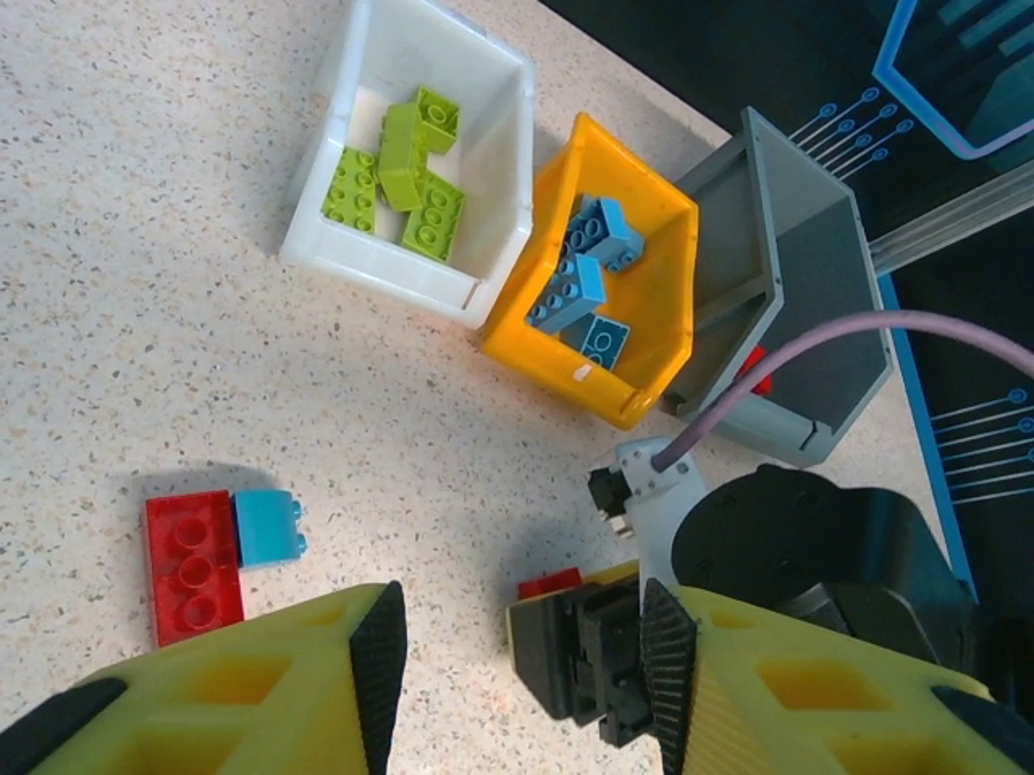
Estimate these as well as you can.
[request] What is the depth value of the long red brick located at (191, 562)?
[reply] 0.254 m from the camera.
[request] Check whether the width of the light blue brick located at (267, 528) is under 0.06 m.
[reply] Yes
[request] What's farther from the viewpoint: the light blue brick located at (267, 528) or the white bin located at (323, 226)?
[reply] Looks like the white bin.
